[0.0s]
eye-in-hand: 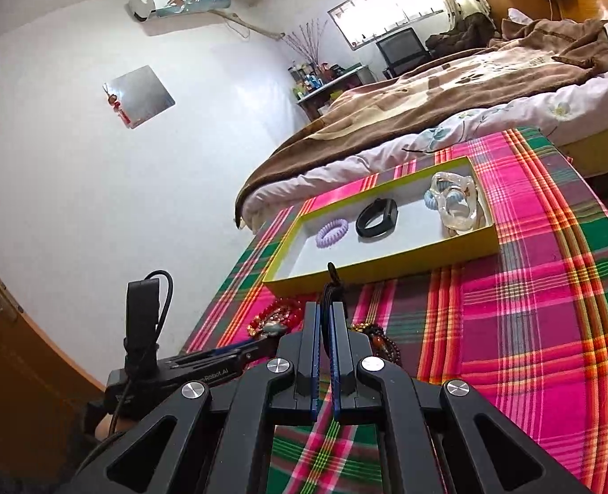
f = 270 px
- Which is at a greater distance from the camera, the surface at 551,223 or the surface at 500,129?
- the surface at 500,129
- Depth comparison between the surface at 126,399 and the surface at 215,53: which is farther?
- the surface at 215,53
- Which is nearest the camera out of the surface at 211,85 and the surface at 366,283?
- the surface at 366,283
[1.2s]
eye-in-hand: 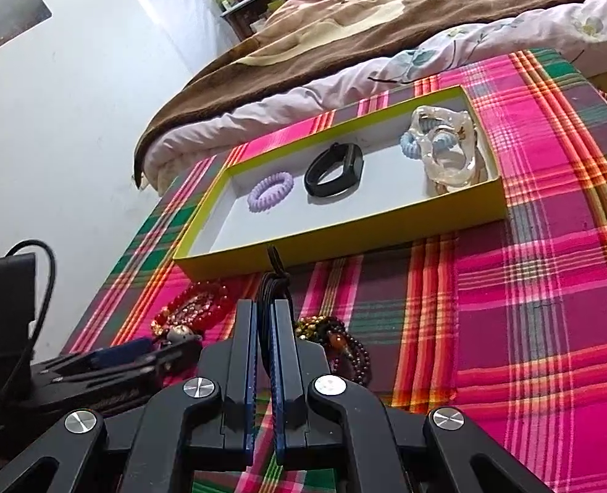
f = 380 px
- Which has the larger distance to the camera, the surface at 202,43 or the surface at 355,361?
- the surface at 202,43
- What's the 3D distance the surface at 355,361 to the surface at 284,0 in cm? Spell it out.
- two hundred seventy-seven centimetres
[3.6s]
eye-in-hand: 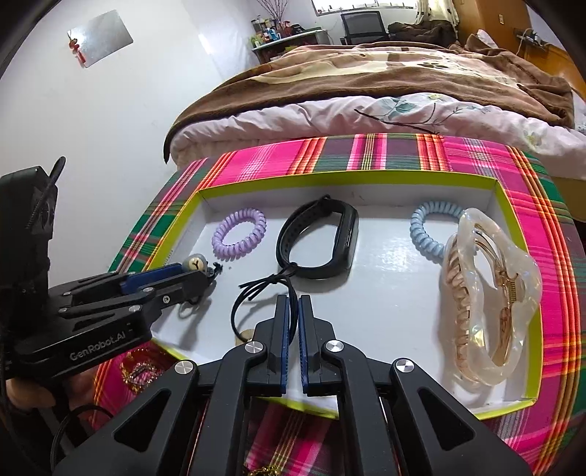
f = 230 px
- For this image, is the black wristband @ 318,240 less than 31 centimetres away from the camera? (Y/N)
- Y
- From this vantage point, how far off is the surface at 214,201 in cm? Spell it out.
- twenty-two centimetres
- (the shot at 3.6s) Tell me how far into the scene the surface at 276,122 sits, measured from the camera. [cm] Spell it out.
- fifty-two centimetres
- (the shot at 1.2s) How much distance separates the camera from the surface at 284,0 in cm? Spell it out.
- two hundred thirty centimetres
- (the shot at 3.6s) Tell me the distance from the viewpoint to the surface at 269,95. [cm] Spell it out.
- sixty-one centimetres
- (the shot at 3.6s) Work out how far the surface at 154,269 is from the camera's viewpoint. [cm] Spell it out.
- fifteen centimetres
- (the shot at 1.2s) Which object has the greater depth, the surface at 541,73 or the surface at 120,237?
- the surface at 120,237
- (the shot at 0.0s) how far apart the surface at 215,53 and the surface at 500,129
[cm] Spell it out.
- two hundred twenty-seven centimetres
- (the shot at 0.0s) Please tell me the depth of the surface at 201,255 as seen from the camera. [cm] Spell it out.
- one hundred fifty-six centimetres
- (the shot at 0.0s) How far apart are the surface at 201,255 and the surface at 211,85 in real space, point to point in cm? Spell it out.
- one hundred thirty-one centimetres
